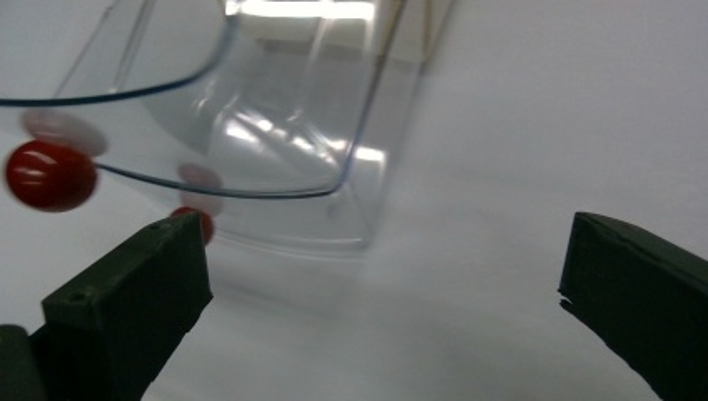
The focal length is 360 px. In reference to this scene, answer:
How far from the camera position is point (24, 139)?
0.767 ft

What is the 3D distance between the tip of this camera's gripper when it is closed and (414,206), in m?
0.06

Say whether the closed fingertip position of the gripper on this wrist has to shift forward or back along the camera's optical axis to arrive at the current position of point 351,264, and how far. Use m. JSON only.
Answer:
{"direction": "forward", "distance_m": 0.043}

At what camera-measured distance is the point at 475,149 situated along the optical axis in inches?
7.01

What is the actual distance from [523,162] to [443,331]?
0.09 m

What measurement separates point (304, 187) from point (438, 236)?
0.225 feet

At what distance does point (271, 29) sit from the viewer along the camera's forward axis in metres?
0.26

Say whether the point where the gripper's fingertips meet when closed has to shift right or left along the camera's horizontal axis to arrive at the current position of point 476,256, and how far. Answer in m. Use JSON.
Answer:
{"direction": "right", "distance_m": 0.042}

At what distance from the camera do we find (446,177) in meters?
0.17

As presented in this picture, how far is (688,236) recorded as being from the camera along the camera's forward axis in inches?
5.54

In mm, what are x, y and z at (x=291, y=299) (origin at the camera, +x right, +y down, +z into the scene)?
(-26, 41, 151)

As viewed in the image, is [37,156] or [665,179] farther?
[665,179]

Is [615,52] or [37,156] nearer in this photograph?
[37,156]

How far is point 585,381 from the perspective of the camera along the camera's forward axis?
0.395 feet

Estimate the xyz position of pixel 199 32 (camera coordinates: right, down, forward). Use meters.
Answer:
(-0.116, -0.126, 0.272)

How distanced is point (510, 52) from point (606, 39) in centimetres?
5.4

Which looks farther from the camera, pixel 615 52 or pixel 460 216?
pixel 615 52

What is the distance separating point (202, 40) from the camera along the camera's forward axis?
26.5cm

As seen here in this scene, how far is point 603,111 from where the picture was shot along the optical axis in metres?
0.18

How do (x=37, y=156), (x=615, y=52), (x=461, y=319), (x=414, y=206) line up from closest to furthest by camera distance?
(x=37, y=156), (x=461, y=319), (x=414, y=206), (x=615, y=52)

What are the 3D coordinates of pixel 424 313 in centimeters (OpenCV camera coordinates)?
(2.8, 4.4, 14.0)

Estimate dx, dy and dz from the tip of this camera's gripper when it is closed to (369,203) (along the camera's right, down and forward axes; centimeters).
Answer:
(-0.1, -0.5, 5.8)

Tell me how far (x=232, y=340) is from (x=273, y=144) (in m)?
0.10

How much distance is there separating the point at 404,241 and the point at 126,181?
0.16m

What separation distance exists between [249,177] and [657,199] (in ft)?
0.61

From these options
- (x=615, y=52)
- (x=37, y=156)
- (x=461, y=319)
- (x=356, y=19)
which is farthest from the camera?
(x=356, y=19)

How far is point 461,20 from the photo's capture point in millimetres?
235
